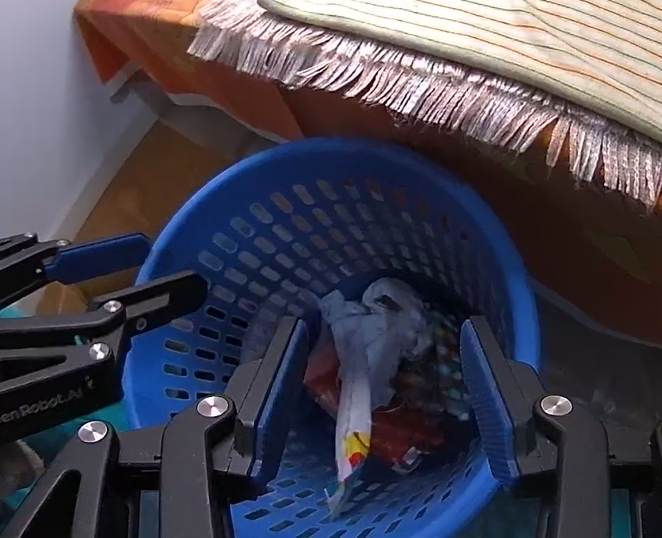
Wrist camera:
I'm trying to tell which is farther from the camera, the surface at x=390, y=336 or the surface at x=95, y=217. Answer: surface at x=95, y=217
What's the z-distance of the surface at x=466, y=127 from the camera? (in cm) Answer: 15.6
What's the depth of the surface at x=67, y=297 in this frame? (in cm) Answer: 58.9
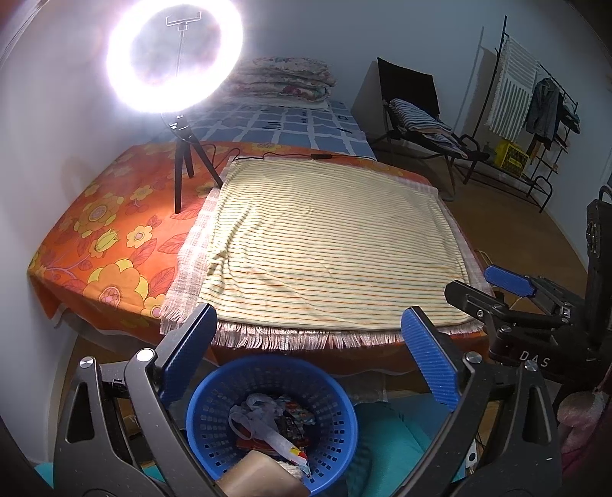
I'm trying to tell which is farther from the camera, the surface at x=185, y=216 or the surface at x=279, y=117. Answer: surface at x=279, y=117
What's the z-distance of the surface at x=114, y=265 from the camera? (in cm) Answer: 34.2
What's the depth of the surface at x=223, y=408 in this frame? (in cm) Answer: 36.4
